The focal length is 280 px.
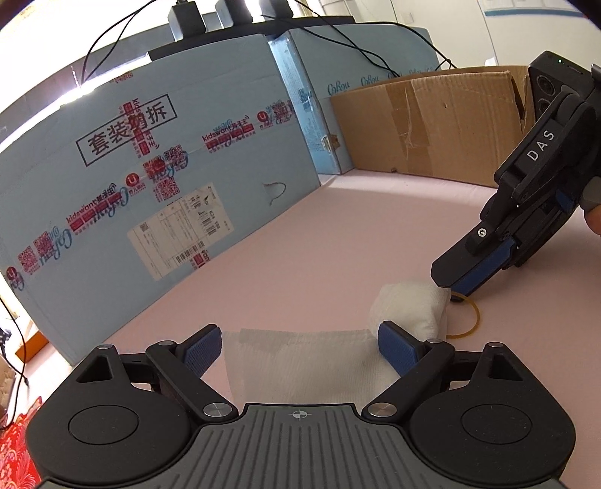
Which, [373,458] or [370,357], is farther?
[370,357]

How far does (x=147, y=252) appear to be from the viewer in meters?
0.307

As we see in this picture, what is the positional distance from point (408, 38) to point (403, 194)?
1.540 ft

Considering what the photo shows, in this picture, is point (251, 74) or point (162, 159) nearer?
point (162, 159)

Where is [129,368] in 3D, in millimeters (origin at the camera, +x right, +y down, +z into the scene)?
(-60, 38, 79)

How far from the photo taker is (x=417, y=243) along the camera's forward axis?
0.242m

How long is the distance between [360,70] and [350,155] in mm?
176

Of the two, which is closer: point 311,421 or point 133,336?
point 311,421

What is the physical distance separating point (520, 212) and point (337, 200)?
279 mm

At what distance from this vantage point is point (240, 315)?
24.4cm

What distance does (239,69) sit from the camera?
12.53 inches

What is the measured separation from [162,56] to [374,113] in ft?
1.022

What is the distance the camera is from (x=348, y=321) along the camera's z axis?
0.194m

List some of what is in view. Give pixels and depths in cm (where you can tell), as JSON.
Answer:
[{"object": "yellow rubber band", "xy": [477, 314]}, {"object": "large blue printed carton", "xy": [150, 169], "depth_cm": 28.8}, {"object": "brown cardboard box", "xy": [431, 124], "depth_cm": 29.0}, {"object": "white shopping bag", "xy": [300, 361]}, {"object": "pink tabletop", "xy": [338, 233], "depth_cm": 30.4}]

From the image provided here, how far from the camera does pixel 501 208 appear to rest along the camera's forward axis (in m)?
0.121

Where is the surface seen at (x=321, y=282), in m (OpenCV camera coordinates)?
(0.017, 0.020, 0.244)

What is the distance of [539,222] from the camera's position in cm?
13.2

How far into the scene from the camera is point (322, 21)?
0.369 m
